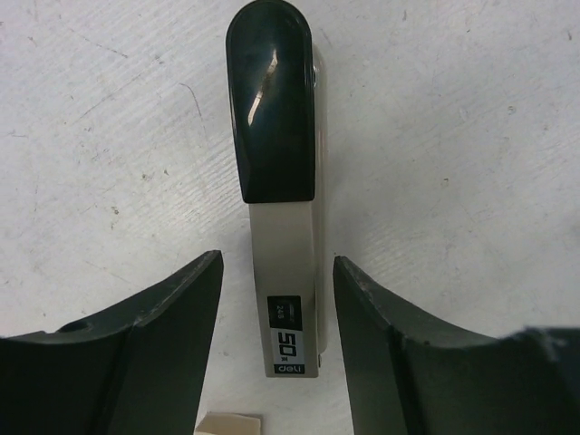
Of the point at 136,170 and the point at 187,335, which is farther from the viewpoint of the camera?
the point at 136,170

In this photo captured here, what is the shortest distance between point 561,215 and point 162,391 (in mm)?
183

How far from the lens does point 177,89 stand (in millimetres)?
170

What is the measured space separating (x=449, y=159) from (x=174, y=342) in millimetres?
141

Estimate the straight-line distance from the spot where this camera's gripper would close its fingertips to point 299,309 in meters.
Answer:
0.02

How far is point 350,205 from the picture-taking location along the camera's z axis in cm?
17.2

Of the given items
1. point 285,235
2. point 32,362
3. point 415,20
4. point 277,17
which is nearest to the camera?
point 32,362

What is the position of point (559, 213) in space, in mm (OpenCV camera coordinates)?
(127, -4, 165)

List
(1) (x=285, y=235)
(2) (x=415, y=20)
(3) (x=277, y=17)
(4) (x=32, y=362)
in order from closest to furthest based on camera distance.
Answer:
(4) (x=32, y=362) → (3) (x=277, y=17) → (1) (x=285, y=235) → (2) (x=415, y=20)

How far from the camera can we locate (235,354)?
0.19 m

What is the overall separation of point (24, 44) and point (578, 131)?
0.27 m

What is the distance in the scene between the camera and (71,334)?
2.59 inches

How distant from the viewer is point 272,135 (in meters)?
0.12

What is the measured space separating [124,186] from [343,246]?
0.374 ft

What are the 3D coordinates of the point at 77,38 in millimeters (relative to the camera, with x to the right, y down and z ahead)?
(-102, -88, 170)

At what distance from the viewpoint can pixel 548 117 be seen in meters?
0.16

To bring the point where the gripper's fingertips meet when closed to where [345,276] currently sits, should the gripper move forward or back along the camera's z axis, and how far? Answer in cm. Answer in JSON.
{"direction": "back", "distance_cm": 2.9}

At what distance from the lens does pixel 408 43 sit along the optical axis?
16.0 centimetres

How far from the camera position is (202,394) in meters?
0.19

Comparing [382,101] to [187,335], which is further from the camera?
[382,101]

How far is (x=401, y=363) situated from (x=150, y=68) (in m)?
0.17

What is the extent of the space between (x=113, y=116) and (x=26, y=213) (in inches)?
2.79

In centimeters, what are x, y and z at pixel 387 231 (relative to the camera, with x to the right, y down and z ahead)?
(4.8, 0.5, 17.3)

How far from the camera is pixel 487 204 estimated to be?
0.17 meters

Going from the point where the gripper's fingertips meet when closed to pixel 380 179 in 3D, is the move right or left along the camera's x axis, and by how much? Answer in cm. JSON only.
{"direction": "right", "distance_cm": 4.9}

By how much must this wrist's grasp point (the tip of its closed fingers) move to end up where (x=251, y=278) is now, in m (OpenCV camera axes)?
(-0.014, 0.012, 0.032)
